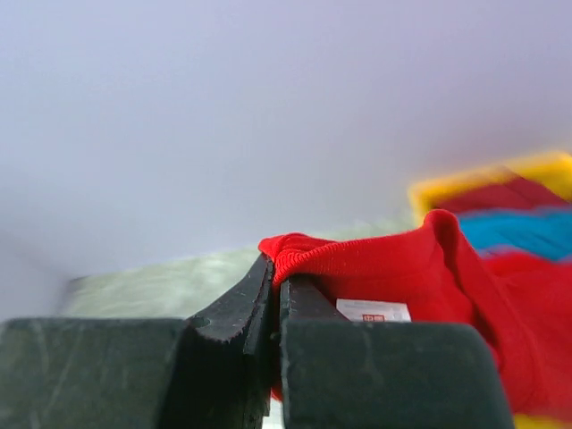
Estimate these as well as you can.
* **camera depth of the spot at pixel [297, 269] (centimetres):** 11.5
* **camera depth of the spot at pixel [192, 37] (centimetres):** 42.9
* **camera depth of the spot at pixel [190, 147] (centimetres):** 57.4
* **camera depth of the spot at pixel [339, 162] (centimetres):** 58.7
